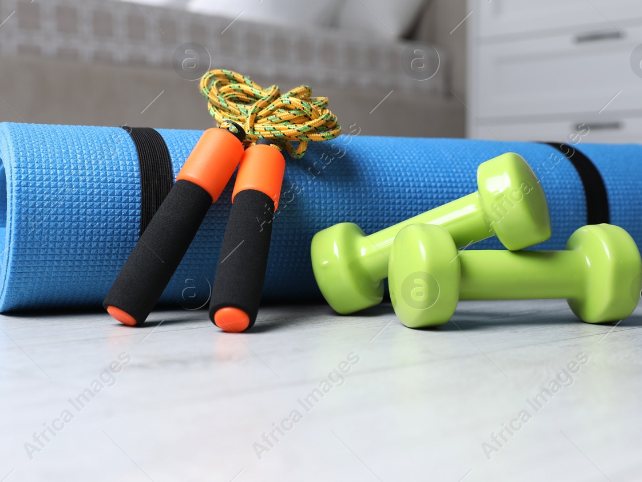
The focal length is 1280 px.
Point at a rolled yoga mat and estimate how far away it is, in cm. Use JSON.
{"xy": [333, 183], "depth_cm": 106.8}
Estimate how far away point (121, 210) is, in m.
1.009
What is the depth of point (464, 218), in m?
0.983
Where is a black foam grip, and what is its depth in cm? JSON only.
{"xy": [244, 255], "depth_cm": 95.1}
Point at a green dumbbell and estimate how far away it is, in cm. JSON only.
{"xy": [513, 275], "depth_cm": 95.7}
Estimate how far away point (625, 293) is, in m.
0.950
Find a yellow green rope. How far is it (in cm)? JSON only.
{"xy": [269, 110], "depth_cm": 103.2}
